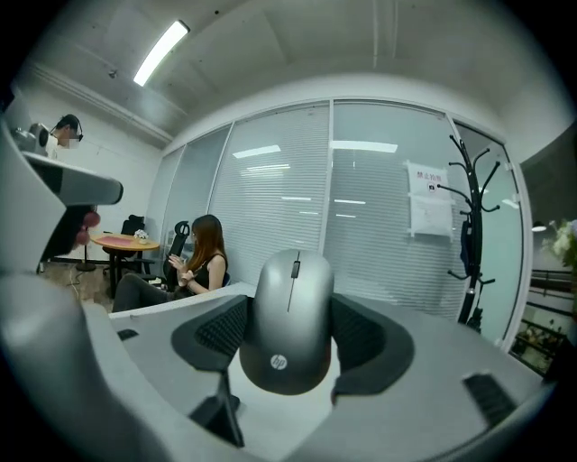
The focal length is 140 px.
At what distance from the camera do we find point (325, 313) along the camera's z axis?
0.262ft

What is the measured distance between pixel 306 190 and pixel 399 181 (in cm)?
59.0

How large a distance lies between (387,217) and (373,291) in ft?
1.398

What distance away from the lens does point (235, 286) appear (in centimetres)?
84.8

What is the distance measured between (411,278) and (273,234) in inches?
35.31

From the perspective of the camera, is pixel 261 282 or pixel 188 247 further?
pixel 188 247

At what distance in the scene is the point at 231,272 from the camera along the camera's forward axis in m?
1.002

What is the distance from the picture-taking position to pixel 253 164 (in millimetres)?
1046

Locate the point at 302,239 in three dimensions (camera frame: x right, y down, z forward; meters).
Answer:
(0.084, 0.066, 0.838)

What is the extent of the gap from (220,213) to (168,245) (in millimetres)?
1153

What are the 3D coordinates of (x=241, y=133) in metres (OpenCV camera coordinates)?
(-0.484, -0.972, 1.170)

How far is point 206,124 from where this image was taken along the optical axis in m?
1.450

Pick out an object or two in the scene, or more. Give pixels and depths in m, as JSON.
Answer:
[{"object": "mouse", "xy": [290, 320], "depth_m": 0.074}]

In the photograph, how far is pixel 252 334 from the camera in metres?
0.075

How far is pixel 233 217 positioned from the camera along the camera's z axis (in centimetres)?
104.9

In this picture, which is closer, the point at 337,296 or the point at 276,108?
the point at 337,296

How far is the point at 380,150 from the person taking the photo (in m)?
0.718

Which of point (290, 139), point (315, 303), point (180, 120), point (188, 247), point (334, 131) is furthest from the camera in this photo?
point (180, 120)
